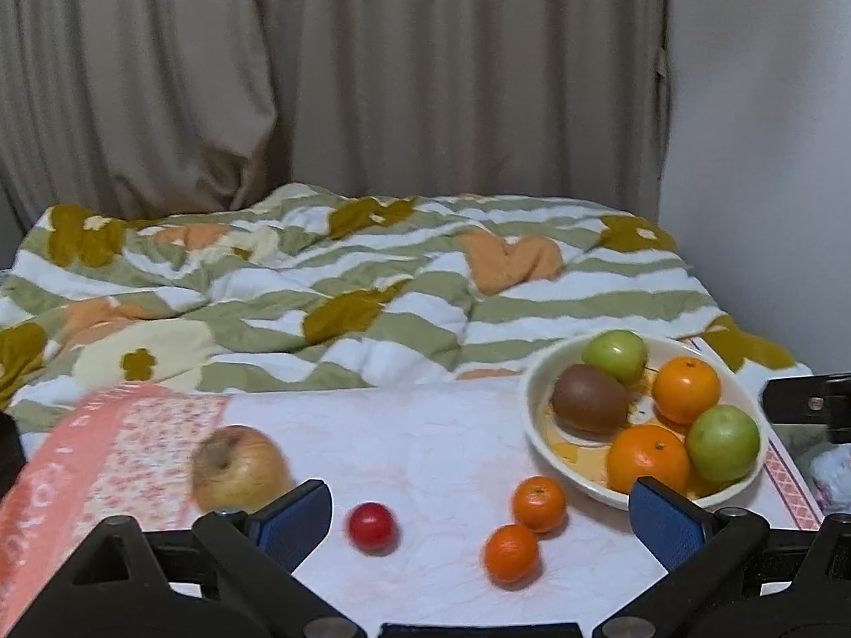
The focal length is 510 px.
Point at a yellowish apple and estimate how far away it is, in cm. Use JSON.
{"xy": [236, 466], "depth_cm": 28.8}
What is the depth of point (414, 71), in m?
1.215
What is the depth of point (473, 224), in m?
1.089
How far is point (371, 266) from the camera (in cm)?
97.1
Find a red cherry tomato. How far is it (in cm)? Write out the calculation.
Pixel: (372, 524)
Endpoints: (346, 527), (396, 527)
Span in pixels = 396 - 346 = 50 px
Physical span ~ 3.1 cm
Depth = focal length * physical span / span in pixels = 510 * 3.1 / 50 = 31.6 cm
